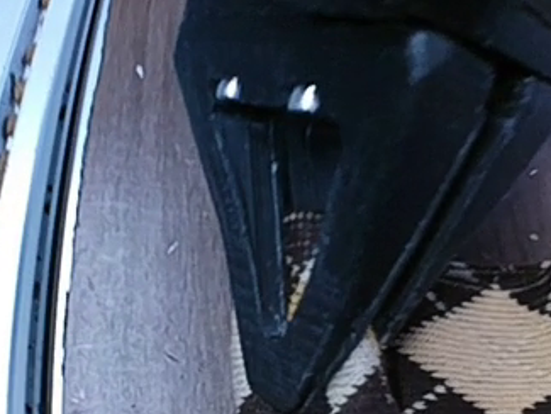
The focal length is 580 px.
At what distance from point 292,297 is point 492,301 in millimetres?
55

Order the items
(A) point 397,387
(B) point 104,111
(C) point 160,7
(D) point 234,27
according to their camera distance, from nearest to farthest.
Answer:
(D) point 234,27
(A) point 397,387
(B) point 104,111
(C) point 160,7

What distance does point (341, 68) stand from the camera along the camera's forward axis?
0.278ft

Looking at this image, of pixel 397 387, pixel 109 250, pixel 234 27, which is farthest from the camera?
pixel 109 250

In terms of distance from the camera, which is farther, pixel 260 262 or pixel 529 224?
pixel 529 224

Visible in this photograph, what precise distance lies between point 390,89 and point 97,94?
123 millimetres

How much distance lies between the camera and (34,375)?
136mm

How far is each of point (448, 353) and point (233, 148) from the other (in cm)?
6.9

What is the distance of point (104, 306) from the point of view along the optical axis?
0.470 ft

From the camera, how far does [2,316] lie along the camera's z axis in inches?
5.51

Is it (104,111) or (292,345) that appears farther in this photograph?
(104,111)

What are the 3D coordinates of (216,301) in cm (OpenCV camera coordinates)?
(-1.5, 2.4, 14.5)

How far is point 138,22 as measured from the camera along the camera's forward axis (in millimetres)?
191

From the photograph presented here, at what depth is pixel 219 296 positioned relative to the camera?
146 millimetres

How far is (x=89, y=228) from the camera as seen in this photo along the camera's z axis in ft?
0.504

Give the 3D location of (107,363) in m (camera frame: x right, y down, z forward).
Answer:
(-0.042, 0.039, 0.136)

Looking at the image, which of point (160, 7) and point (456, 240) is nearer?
point (456, 240)

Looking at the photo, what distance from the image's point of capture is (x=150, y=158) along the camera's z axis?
0.164 meters

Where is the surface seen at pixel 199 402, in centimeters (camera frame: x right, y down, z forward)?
(-1.9, 4.7, 13.3)

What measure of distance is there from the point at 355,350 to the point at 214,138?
50mm

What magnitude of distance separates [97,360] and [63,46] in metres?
0.109

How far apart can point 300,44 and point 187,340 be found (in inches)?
3.19

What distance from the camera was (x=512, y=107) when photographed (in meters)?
0.093
